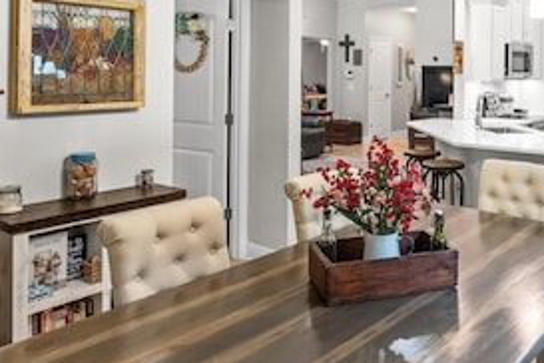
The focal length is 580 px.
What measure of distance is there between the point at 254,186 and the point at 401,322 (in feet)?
10.2

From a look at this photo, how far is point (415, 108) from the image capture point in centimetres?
964

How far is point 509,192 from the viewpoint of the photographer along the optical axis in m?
2.88

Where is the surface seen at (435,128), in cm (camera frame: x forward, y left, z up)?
(514, -149, 48)

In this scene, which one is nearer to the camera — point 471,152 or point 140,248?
point 140,248

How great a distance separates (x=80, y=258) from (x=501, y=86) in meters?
5.69

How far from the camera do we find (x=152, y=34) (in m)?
3.66

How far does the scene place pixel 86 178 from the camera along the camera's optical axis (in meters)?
3.42

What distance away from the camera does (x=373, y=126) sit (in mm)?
11679

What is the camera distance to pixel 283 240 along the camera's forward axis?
451cm

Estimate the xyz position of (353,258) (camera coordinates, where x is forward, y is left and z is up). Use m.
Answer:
(2.00, -0.28, -0.25)

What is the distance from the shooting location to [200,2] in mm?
4592

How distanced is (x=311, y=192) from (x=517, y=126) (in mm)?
3542

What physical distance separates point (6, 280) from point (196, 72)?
2150 mm

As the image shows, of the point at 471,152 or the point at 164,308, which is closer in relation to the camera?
the point at 164,308

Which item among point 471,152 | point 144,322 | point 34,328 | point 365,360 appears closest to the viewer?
point 365,360

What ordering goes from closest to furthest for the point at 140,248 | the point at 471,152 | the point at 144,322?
the point at 144,322 < the point at 140,248 < the point at 471,152

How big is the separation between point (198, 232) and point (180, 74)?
8.98ft

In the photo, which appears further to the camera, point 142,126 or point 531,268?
point 142,126

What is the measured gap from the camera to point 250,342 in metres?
1.62

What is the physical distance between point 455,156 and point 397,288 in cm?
302

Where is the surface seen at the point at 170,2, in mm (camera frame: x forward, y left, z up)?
(3673, 592, 1094)

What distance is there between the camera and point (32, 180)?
11.0 feet
